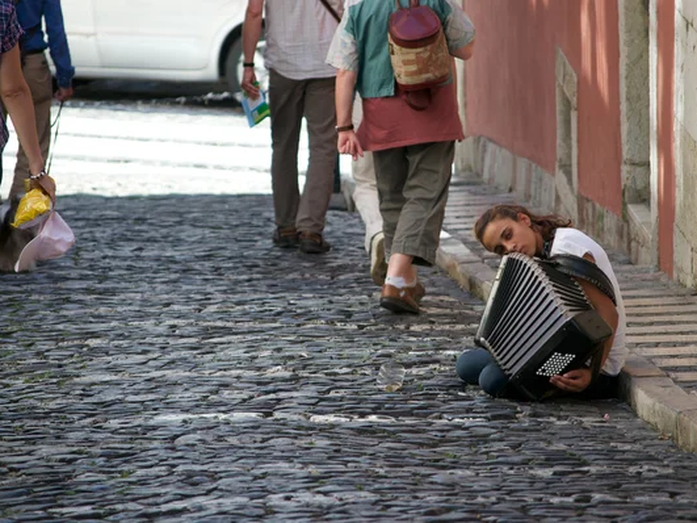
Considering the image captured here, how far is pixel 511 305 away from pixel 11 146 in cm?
1983

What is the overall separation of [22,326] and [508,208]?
12.1 feet

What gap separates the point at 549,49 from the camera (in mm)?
20794

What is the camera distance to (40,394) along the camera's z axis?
11.8 meters

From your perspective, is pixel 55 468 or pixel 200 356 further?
pixel 200 356

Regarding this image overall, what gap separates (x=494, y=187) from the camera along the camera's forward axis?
2366 centimetres

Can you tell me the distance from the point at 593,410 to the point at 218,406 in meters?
1.40

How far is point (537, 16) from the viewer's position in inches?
846

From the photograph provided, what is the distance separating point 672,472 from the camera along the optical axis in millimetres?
9583

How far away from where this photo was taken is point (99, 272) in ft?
57.4

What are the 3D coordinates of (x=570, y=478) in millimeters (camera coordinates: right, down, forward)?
(692, 678, 9406)

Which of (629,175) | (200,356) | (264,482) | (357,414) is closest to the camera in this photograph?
(264,482)

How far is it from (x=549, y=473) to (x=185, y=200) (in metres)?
14.1

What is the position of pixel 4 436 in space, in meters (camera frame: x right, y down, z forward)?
(-1.20, 0.61, 10.53)

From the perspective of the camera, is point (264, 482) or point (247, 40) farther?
point (247, 40)

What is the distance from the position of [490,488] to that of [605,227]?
352 inches

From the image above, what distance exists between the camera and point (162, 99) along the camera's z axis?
38104mm

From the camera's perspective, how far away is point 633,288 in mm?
14860

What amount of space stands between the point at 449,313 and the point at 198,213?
730cm

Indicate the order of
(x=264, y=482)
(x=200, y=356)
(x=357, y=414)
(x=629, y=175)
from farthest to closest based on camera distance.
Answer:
(x=629, y=175) → (x=200, y=356) → (x=357, y=414) → (x=264, y=482)

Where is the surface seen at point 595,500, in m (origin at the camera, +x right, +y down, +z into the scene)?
(0.73, 0.71, 8.95)

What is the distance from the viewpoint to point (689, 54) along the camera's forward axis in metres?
14.5

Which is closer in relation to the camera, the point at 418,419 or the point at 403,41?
the point at 418,419
